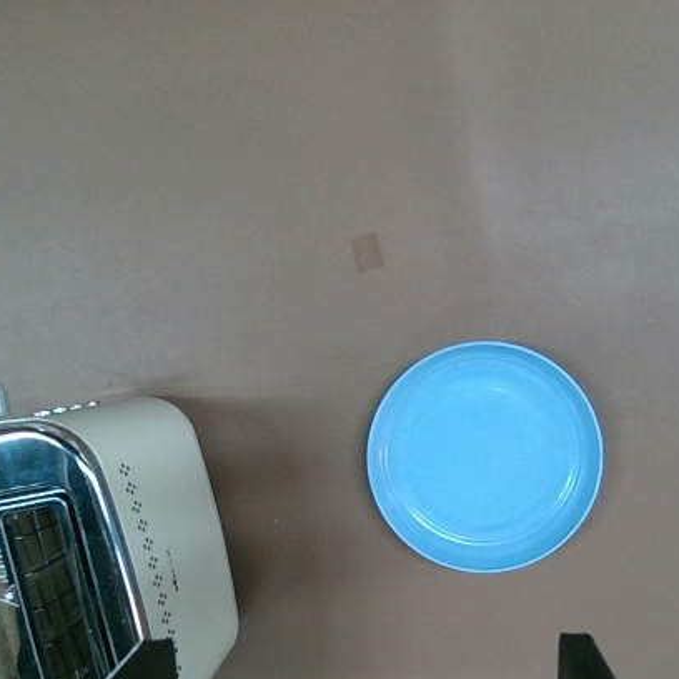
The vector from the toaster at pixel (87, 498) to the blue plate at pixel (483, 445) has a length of 30.9 centimeters.
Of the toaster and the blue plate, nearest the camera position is the toaster.
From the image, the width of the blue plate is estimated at 19.7 centimeters.
